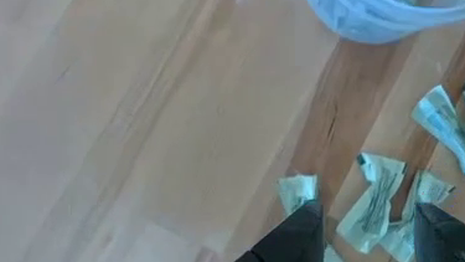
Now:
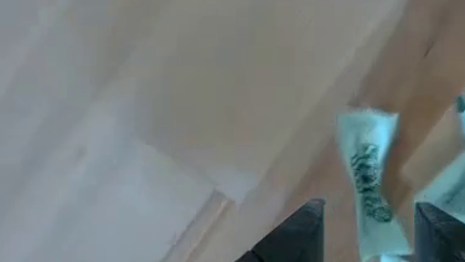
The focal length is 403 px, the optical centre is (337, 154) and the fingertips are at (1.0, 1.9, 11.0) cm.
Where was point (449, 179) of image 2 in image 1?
[358, 212]
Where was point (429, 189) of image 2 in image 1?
[343, 222]
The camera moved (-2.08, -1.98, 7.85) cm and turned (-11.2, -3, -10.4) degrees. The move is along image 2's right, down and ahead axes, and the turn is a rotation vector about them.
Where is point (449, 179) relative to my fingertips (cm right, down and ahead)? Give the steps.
In image 1: (358, 212)
Lens distortion: small
Corrected for the turn = (358, 212) rotated by (11.2, 3, 10.4) degrees = (375, 138)
Shift in x = 375 - 449 = -74 px
Pixels from centre = 375 - 337 = 38 px
Depth = (focal length · move right - pixels from centre · move ahead) / shift = (403 · (-2.08) - 38 · 7.85) / (-74) = (-838.24 - 298.3) / (-74) = -1136.54 / (-74) = 15.4 cm
Right of the camera = (x - centre x) · depth / focal length = (449 - 337) · 15.4 / 403 = 4.3 cm
Down from the camera = (y - centre y) · depth / focal length = (179 - 154) · 15.4 / 403 = 1.0 cm
Offset = (right, down, depth) - fingertips = (4.3, 1.0, 15.4) - (1.0, 1.9, 11.0) = (3.3, -0.9, 4.4) cm
Would the fingertips close on that exact spot? no
